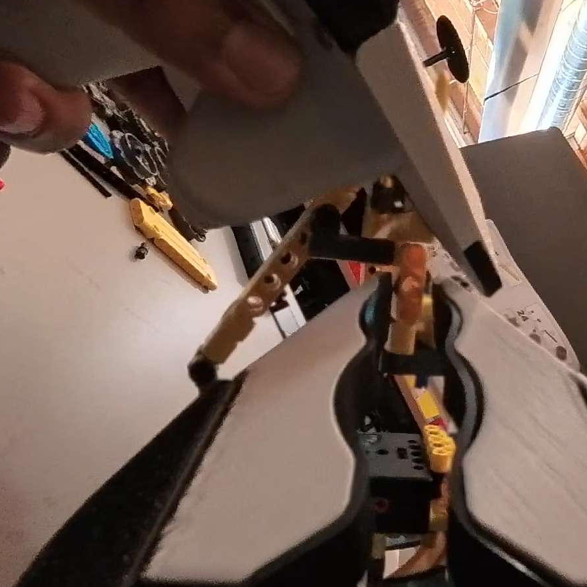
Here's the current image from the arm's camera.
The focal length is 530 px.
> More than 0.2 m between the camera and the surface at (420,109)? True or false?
false
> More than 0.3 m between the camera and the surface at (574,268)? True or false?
true
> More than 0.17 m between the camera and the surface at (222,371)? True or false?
true
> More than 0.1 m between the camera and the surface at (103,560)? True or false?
false
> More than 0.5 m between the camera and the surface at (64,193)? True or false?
false
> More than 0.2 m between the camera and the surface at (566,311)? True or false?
true
